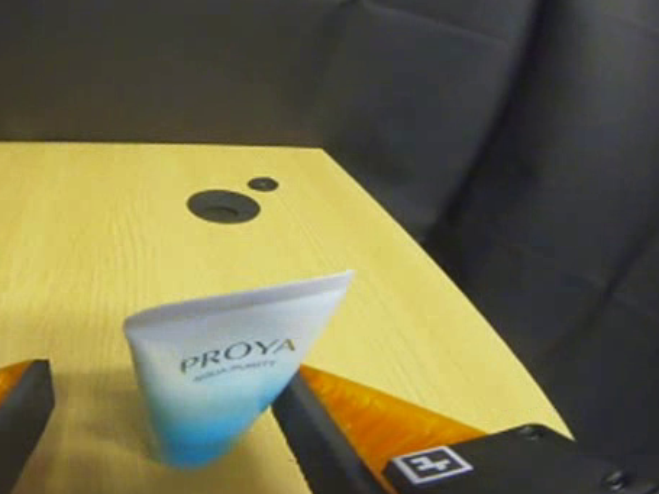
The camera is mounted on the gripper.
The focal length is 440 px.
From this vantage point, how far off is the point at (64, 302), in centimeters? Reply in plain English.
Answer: From the viewpoint of this photo, the point at (64, 302) is 21.1 cm away.
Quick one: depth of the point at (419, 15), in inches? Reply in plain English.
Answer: The point at (419, 15) is at a depth of 15.6 in.
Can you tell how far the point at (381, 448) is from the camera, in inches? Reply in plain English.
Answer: From where the picture was taken, the point at (381, 448) is about 3.8 in away.
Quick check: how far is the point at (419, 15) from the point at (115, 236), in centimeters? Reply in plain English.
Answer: The direct distance between the point at (419, 15) and the point at (115, 236) works out to 39.1 cm.
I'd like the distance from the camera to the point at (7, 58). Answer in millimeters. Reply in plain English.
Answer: From the viewpoint of this photo, the point at (7, 58) is 263 mm away.
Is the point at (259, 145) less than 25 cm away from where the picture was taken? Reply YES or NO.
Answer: NO
